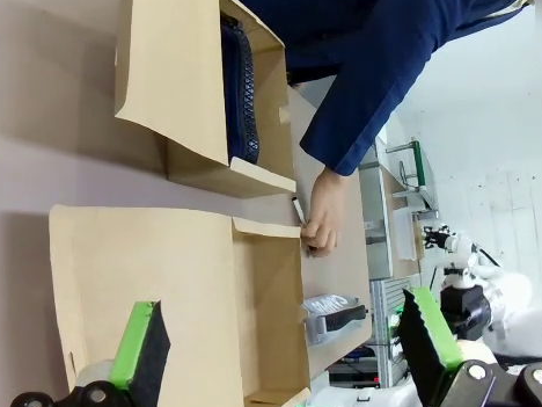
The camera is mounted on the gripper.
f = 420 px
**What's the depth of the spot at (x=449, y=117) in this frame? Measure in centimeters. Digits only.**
346.7

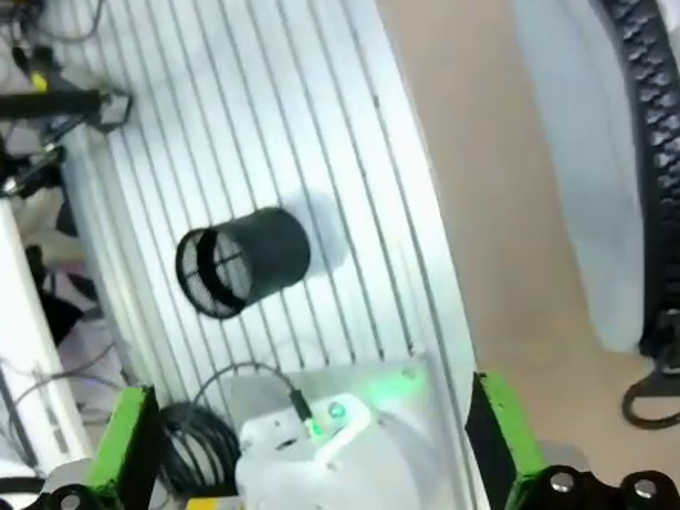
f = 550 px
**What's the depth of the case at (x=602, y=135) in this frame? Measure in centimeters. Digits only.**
19.6

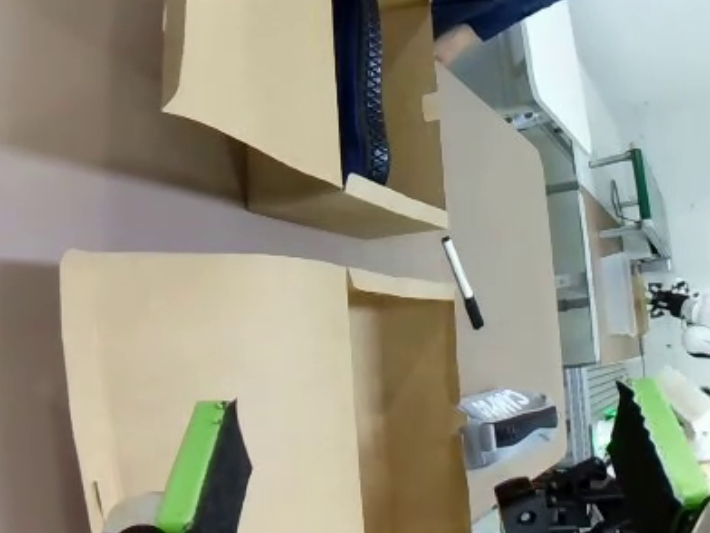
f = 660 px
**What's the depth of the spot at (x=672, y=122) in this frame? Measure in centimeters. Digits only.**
335.0

